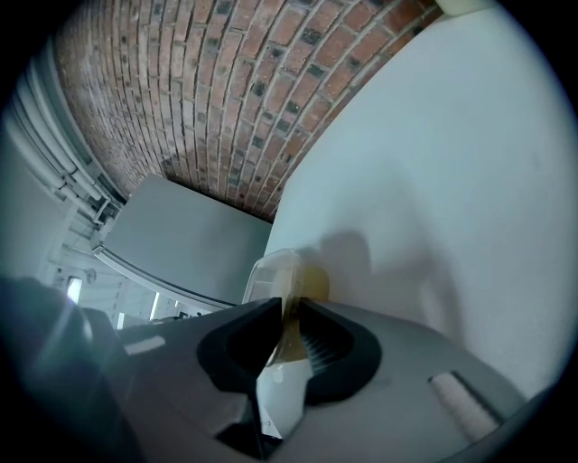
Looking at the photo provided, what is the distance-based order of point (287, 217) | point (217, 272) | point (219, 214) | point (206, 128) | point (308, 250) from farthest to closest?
point (219, 214) → point (217, 272) → point (206, 128) → point (287, 217) → point (308, 250)

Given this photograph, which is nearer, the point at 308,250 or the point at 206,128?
the point at 308,250

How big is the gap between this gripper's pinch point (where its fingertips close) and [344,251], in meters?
0.07

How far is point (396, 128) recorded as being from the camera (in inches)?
4.41

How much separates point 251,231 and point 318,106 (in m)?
0.62

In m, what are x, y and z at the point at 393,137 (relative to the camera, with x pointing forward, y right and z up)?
(0.116, 0.118, 0.106)

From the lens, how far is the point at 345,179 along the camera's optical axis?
7.00 inches

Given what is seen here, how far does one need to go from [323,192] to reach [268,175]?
1.321ft

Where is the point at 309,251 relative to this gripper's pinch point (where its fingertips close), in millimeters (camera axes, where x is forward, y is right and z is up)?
(85, 35, 24)

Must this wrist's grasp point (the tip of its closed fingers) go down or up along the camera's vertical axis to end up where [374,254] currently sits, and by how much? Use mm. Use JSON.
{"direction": "up", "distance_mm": 34}

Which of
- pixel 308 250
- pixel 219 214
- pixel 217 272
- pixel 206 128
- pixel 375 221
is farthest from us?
pixel 219 214

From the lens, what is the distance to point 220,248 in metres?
0.62

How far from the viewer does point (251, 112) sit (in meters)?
0.33

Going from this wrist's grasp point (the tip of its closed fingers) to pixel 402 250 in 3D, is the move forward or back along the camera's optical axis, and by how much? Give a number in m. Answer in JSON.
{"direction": "back", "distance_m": 0.027}

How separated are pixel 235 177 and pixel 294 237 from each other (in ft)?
1.67

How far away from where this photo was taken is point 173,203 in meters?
0.57

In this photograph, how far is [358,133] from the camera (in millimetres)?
182

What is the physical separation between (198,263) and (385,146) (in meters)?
0.72

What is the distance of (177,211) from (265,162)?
49.8 cm

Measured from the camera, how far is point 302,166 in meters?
0.40

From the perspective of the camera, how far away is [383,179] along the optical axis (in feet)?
0.38

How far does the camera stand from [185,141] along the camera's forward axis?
43.4 centimetres

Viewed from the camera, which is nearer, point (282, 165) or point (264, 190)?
point (282, 165)

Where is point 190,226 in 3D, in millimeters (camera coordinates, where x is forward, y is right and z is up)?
(579, -482, 23)

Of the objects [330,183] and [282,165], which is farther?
[282,165]

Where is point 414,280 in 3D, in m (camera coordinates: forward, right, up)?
(0.064, 0.076, -0.030)

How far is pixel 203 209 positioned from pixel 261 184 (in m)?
0.33
